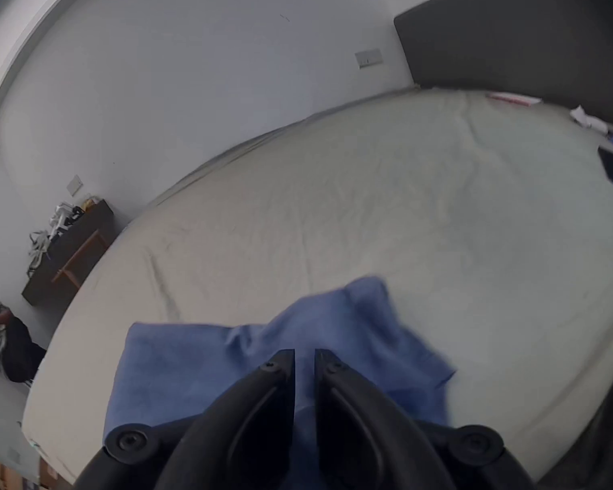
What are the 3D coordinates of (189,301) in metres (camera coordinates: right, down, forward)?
(-0.154, 0.073, 0.269)

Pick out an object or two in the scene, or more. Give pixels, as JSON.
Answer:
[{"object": "shirt", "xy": [179, 364]}]

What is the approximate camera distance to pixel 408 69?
109.7 cm

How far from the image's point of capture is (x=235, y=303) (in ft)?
0.771

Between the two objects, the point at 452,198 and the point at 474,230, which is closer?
the point at 474,230

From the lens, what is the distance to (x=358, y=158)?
42.0 centimetres

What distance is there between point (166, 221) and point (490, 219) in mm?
789

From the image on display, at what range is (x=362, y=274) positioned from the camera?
7.97 inches

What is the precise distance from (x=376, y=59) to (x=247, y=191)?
1.293 m

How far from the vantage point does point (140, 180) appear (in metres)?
1.204

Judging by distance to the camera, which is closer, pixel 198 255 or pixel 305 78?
pixel 198 255

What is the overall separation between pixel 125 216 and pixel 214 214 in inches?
53.81

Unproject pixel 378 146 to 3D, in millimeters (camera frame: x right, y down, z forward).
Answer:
(150, -206, 437)

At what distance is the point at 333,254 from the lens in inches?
9.35

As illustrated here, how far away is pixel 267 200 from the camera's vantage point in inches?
16.56

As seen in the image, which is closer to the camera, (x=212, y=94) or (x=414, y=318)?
(x=414, y=318)

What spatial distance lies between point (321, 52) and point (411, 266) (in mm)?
1404

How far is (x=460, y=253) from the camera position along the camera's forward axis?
0.176m
